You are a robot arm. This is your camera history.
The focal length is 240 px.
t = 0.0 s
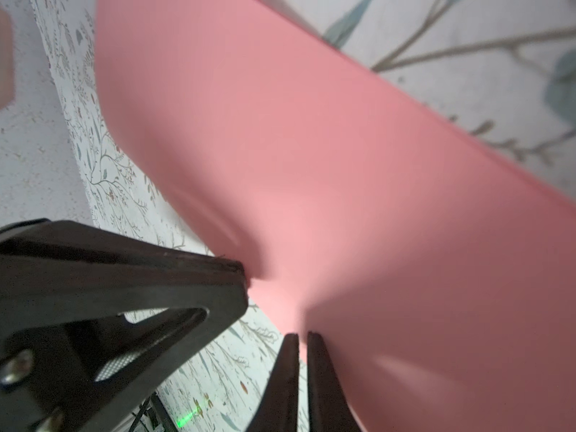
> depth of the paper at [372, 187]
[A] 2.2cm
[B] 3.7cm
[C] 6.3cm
[C] 6.3cm
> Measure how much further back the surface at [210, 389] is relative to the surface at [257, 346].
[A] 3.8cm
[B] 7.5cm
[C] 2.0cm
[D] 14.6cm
[B] 7.5cm
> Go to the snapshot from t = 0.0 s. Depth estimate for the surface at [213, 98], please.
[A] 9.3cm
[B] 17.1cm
[A] 9.3cm
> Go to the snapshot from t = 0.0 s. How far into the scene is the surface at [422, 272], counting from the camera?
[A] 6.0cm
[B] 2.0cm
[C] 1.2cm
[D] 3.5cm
[A] 6.0cm
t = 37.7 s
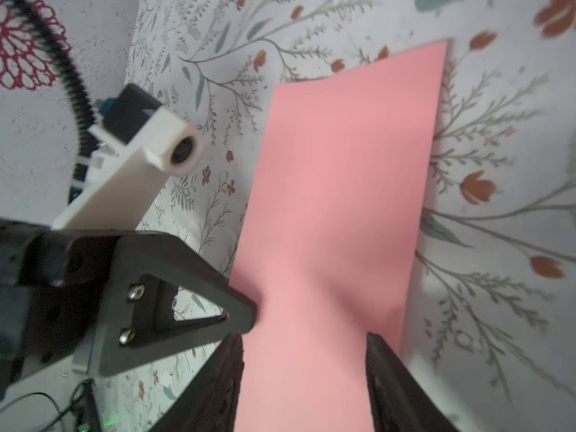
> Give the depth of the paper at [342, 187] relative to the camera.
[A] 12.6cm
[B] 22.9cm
[A] 12.6cm
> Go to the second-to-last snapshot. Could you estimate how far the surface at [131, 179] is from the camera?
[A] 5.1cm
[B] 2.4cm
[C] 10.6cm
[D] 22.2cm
[D] 22.2cm
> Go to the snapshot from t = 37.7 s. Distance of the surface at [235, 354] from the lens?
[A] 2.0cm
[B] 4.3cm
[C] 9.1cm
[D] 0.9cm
[C] 9.1cm
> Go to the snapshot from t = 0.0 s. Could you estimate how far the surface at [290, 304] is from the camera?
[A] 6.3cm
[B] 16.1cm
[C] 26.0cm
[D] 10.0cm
[D] 10.0cm
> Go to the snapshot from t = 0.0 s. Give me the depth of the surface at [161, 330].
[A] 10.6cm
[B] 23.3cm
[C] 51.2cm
[A] 10.6cm
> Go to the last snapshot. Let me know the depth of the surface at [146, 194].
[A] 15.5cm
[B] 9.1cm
[A] 15.5cm
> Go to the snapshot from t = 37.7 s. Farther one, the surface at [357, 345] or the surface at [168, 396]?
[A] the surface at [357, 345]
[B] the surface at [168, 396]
[B] the surface at [168, 396]
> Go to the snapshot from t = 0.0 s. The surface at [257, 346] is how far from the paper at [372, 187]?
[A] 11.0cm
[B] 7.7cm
[A] 11.0cm
